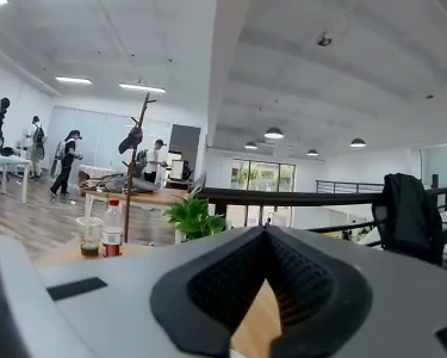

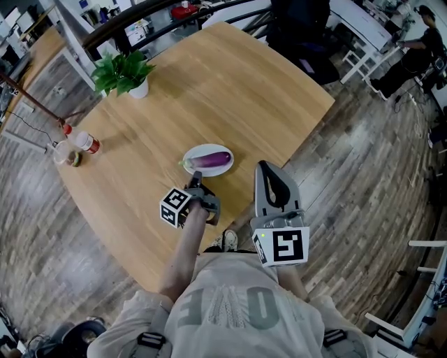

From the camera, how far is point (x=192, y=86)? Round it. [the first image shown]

5.1 meters

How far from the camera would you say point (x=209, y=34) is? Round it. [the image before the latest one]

2.8 meters

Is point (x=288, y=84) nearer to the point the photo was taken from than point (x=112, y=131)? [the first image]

yes

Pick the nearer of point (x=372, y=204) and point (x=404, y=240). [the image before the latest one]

point (x=404, y=240)

